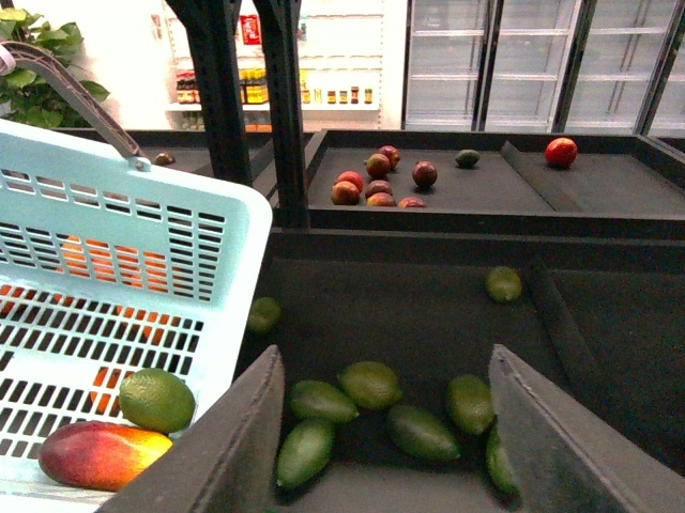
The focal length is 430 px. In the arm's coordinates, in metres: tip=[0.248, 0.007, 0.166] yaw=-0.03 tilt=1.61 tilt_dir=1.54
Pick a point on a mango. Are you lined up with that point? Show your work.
Mango: pixel (102, 454)
Where the gripper would land if lowered straight down: below the picture
Offset right in the picture ~ -0.227 m
Offset up in the picture ~ 0.167 m
Picture right, in the arm's axes = (cos(yaw), sin(yaw)) = (cos(-0.03), sin(-0.03)) = (1.000, -0.030)
Picture up, in the arm's axes = (-sin(yaw), cos(yaw)) = (0.030, 1.000)
Move = offset right * picture right + offset up * picture up = -0.227 * (1.000, -0.030) + 0.167 * (0.030, 1.000) = (-0.222, 0.174) m
New position = tip + move = (0.248, 0.007) + (-0.222, 0.174) = (0.026, 0.181) m
Length of the move = sqrt((-0.222)**2 + 0.174**2) = 0.282 m
Lined up (within 0.02 m)? 0.282 >= 0.02, so no
